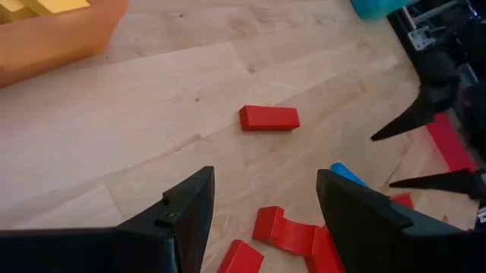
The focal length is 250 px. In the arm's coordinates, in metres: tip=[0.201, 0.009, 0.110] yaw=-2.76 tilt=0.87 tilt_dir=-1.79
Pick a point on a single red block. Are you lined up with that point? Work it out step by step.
Single red block: pixel (269, 117)
Going straight down, the gripper lands at: (174, 202)
Gap right in the picture: about 0.096 m
Gap up in the picture: about 0.097 m
Picture right, in the arm's axes = (cos(yaw), sin(yaw)) = (cos(-2.76), sin(-2.76)) = (-0.928, -0.372)
Picture up, in the arm's axes = (-sin(yaw), cos(yaw)) = (0.372, -0.928)
Move = gap right * picture right + gap up * picture up = 0.096 * (-0.928, -0.372) + 0.097 * (0.372, -0.928) = (-0.053, -0.126) m
Goal = tip + move = (0.201, 0.009) + (-0.053, -0.126) = (0.148, -0.117) m
Length of the move = sqrt((-0.053)^2 + (-0.126)^2) = 0.137 m
Lined up (within 0.02 m)? 0.137 >= 0.02, so no
